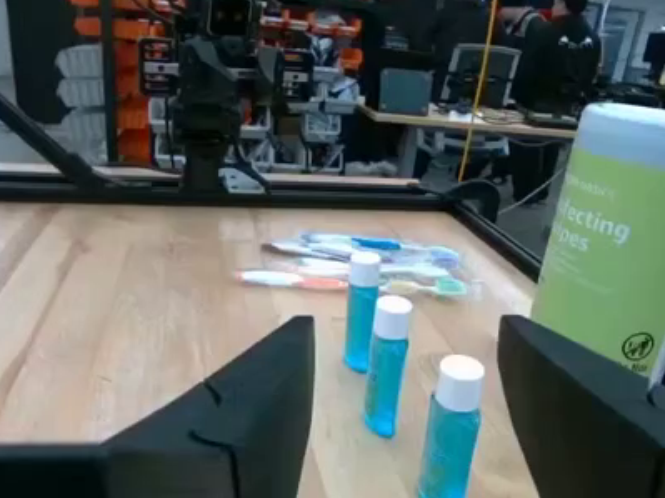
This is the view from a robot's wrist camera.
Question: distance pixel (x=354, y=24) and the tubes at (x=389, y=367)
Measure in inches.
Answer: 84.7

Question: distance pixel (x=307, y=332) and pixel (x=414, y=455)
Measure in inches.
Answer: 10.6

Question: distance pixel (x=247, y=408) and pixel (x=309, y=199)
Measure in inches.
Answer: 27.8

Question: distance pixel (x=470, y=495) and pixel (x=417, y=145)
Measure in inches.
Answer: 96.6

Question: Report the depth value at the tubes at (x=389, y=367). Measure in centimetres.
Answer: 33.1

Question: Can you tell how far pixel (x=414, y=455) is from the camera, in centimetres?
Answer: 33.4

